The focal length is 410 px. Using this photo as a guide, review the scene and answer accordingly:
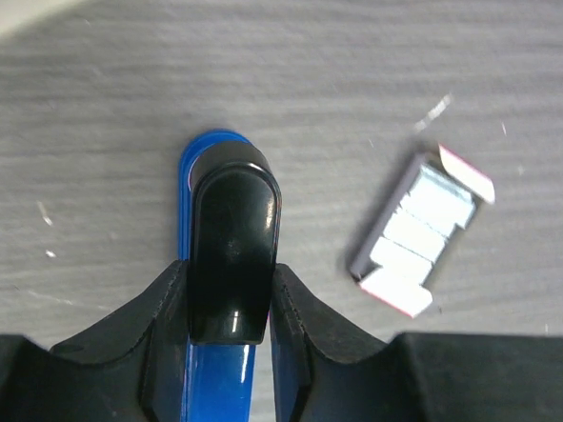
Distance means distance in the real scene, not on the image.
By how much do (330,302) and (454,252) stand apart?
72mm

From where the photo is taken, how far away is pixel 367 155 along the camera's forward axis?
0.669ft

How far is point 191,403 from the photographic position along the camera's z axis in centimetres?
14.0

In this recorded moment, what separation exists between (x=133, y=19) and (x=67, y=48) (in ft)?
0.096

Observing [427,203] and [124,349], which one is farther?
[427,203]

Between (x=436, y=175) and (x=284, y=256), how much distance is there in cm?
8.1

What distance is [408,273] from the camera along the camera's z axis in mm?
204

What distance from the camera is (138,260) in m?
0.178

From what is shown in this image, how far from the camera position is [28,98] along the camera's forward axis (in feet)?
0.510

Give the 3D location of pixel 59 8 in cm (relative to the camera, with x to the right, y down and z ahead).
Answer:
(-8.6, -7.9, 15.2)

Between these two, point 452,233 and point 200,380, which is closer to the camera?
point 200,380

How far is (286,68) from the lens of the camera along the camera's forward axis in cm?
18.6

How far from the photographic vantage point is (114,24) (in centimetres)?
16.2

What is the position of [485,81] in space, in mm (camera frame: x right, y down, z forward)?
(100, -64, 217)

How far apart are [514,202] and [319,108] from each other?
122 mm

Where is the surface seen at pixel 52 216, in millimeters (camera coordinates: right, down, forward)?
(-97, 2, 165)

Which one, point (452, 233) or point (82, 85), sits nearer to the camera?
point (82, 85)

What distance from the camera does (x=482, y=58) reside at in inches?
8.44

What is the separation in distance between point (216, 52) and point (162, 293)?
115 mm

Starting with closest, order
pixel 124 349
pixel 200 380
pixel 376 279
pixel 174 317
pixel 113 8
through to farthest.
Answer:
pixel 124 349 < pixel 174 317 < pixel 200 380 < pixel 113 8 < pixel 376 279

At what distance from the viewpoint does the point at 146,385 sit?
0.062 metres

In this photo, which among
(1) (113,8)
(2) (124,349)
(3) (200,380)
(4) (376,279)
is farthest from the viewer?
(4) (376,279)

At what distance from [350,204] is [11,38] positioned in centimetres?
16.2
